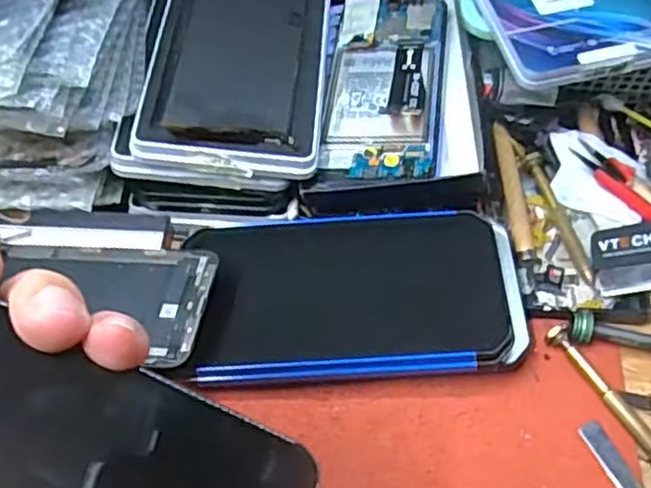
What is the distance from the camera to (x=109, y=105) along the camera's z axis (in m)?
0.387

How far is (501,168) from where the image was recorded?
1.429ft

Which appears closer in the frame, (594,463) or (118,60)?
(594,463)

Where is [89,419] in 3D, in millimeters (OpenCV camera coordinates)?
(-58, 43, 178)

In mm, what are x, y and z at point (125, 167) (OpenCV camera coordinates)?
(-108, -42, 389)

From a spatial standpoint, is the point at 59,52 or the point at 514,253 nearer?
the point at 59,52

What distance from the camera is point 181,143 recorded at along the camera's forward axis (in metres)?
0.377

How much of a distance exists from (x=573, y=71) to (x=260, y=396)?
9.68 inches

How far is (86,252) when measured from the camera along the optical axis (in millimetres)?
386

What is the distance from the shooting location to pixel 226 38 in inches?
16.79

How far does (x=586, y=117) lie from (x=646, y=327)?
14.7cm

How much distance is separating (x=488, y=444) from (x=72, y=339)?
0.766 ft

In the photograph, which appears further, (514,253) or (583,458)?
(514,253)

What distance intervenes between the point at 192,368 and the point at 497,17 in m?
0.258

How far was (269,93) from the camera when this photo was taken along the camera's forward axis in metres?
0.409

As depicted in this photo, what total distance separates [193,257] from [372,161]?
11.1 cm

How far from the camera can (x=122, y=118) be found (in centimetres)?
39.0

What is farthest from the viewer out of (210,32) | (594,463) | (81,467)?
(210,32)

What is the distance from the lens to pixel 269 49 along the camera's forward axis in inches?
16.73

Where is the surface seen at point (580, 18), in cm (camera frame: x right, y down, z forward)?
(14.7, -13.0, 39.8)

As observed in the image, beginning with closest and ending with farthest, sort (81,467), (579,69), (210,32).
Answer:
(81,467), (579,69), (210,32)

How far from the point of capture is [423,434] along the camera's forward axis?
348mm
